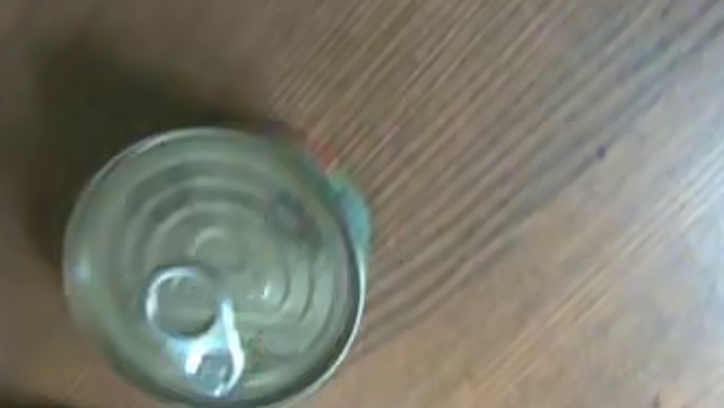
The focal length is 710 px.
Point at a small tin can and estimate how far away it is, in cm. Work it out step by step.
Position in the image: (217, 231)
Opposite edges: (63, 272), (365, 272)
Apparent span = 365 - 63 = 302 px
True span ≈ 7.6 cm
Distance = focal length × true span / apparent span = 710 × 7.6 / 302 = 17.9 cm
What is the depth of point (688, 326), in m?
0.21
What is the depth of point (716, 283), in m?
0.20
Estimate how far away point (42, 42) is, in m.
0.20
